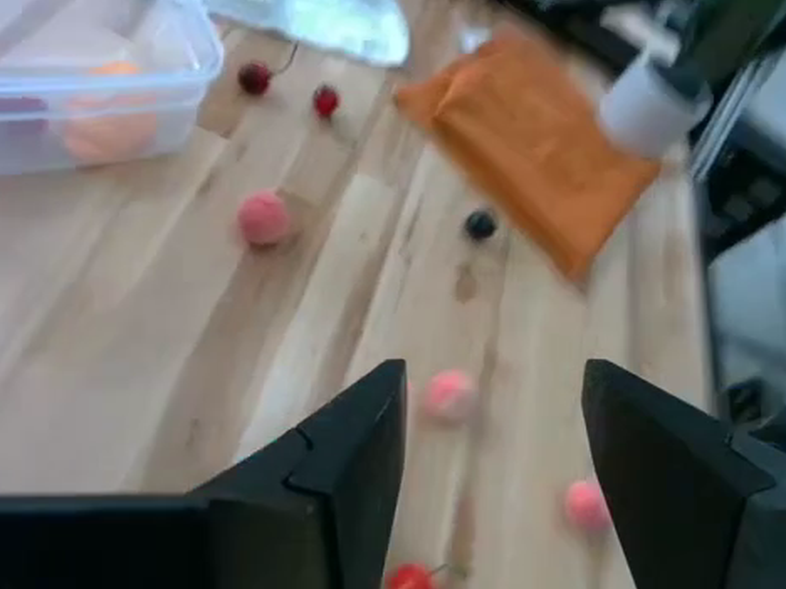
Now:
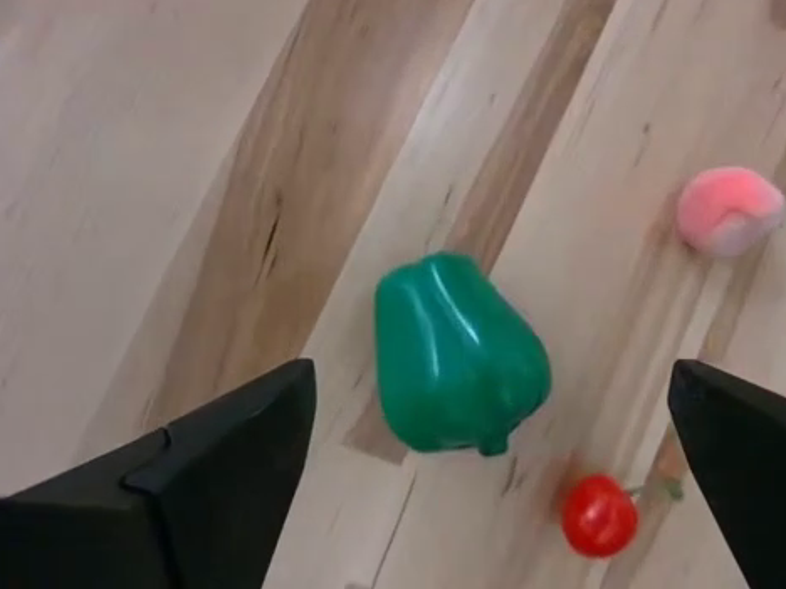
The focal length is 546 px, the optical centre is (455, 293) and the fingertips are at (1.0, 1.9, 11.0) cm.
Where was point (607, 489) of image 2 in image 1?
[415, 572]
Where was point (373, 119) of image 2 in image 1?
[247, 374]
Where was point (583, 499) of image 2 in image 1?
[397, 581]
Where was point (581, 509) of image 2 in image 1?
[396, 588]
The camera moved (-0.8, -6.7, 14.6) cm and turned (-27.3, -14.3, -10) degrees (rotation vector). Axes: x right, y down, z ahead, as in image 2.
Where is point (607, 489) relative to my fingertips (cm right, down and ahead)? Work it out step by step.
In image 1: (415, 572)
Lens distortion: small
Without the rotation = (415, 572) rotated by (27.3, 14.3, 10) degrees = (529, 293)
Parallax in y = 293 - 489 = -196 px
Pixels from centre = 293 - 293 = 0 px
Depth = (focal length · move down - pixels from centre · move ahead) / parallax = (546 · (-6.7) - 0 · 14.6) / (-196) = (-3658.2 - 0) / (-196) = -3658.2 / (-196) = 18.7 cm
Right of the camera = (x - centre x) · depth / focal length = (607 - 455) · 18.7 / 546 = 5.2 cm
Down from the camera = (y - centre y) · depth / focal length = (489 - 293) · 18.7 / 546 = 6.7 cm
Offset = (right, down, depth) - fingertips = (5.2, 6.7, 18.7) - (1.0, 1.9, 11.0) = (4.2, 4.8, 7.7) cm
Would the fingertips close on that exact spot? no
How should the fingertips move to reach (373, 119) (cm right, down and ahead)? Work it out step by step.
In image 1: (247, 374)
Lens distortion: small
Without the rotation = (247, 374) rotated by (27.3, 14.3, 10) degrees = (399, 83)
Parallax in y = 83 - 119 = -36 px
Pixels from centre = 83 - 293 = -210 px
Depth = (focal length · move down - pixels from centre · move ahead) / parallax = (546 · (-6.7) - (-210) · 14.6) / (-36) = (-3658.2 - (-3066)) / (-36) = -592.2 / (-36) = 16.5 cm
Right of the camera = (x - centre x) · depth / focal length = (373 - 455) · 16.5 / 546 = -2.5 cm
Down from the camera = (y - centre y) · depth / focal length = (119 - 293) · 16.5 / 546 = -5.3 cm
Offset = (right, down, depth) - fingertips = (-2.5, -5.3, 16.5) - (1.0, 1.9, 11.0) = (-3.5, -7.2, 5.5) cm
Would the fingertips close on that exact spot? no
